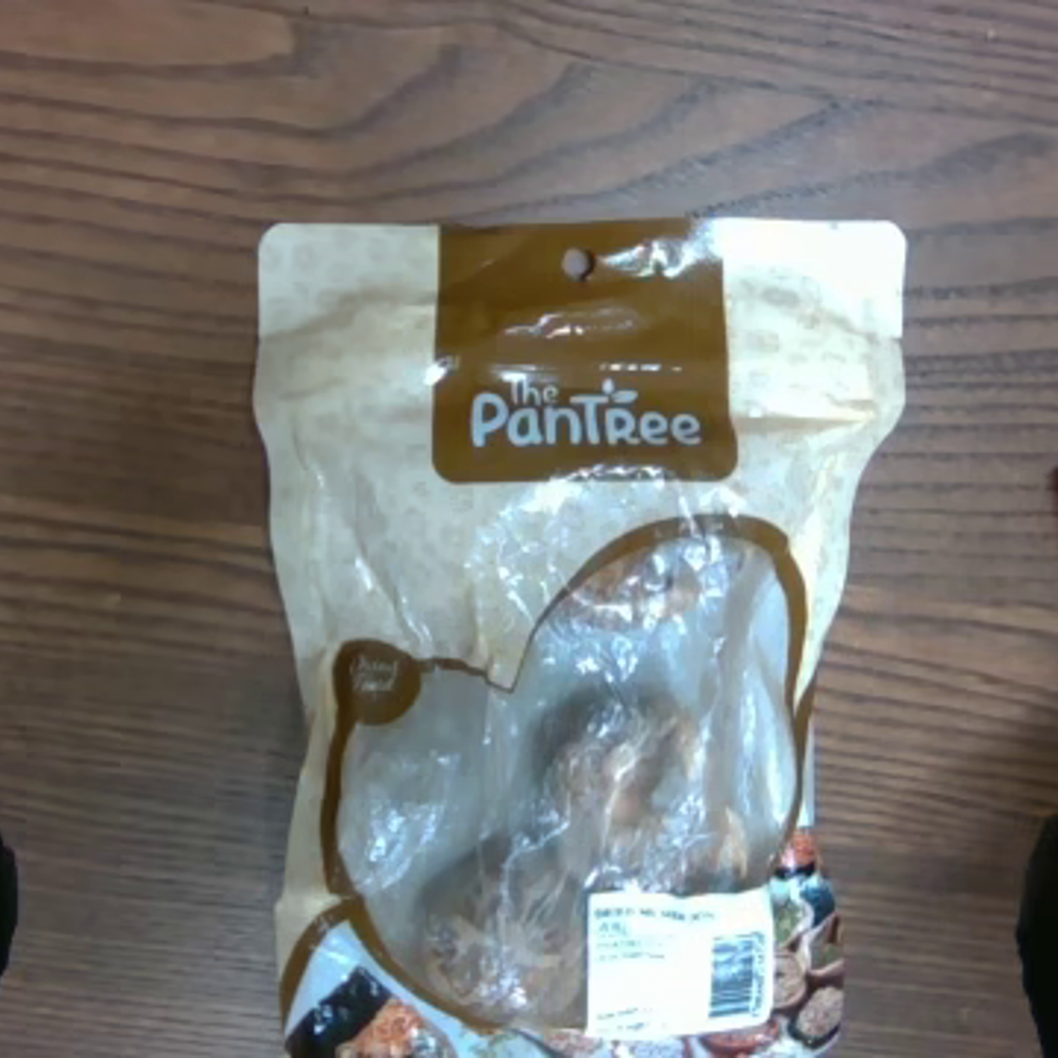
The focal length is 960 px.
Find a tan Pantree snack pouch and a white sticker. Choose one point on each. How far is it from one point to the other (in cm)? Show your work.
Tan Pantree snack pouch: pixel (577, 407), depth ~ 22.0 cm
White sticker: pixel (683, 956), depth ~ 23.5 cm
Gap in the image plane ~ 13.6 cm
Depth gap = 23.5 - 22.0 = 1.5 cm
Distance = sqrt(gap in the image plane**2 + depth gap**2) = sqrt(13.6**2 + 1.5**2) = 13.7 cm
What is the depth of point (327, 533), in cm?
22.6
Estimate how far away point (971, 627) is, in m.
0.253
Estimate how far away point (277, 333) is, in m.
0.235
